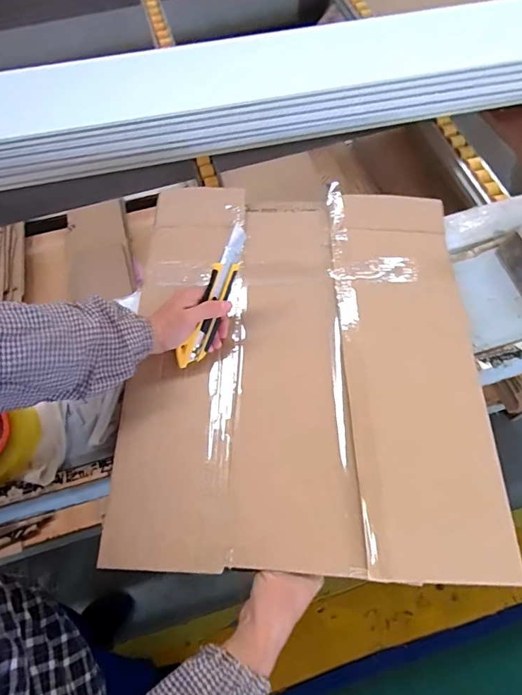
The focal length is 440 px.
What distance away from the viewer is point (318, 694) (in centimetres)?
108.1

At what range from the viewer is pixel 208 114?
2.184 feet

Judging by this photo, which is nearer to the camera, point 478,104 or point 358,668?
point 478,104

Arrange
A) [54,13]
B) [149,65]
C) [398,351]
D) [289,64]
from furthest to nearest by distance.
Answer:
[54,13]
[289,64]
[149,65]
[398,351]

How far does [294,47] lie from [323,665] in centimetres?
133.6

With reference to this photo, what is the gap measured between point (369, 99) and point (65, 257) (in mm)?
982

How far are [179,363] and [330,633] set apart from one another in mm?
940

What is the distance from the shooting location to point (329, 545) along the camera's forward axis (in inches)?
17.84

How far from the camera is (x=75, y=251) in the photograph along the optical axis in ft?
4.22

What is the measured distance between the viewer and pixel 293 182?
101.1 centimetres

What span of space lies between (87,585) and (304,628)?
0.56 m

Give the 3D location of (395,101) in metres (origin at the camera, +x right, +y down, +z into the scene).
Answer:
(0.223, -0.416, 0.730)

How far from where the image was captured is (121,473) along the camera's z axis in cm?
49.6

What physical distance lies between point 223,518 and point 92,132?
0.58m

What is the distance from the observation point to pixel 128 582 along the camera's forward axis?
1.18 m

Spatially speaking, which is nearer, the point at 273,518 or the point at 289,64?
the point at 273,518

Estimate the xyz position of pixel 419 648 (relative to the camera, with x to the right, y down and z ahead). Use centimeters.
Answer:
(37.3, 71.1, 112.5)

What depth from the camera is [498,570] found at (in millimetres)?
460

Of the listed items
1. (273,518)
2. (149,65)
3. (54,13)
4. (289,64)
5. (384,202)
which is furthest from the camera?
(54,13)

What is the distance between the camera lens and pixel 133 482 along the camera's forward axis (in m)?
0.49

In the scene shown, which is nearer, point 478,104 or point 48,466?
point 48,466

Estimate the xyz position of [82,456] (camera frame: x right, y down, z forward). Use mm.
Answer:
(-221, 132, 538)

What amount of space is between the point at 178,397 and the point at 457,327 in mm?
365
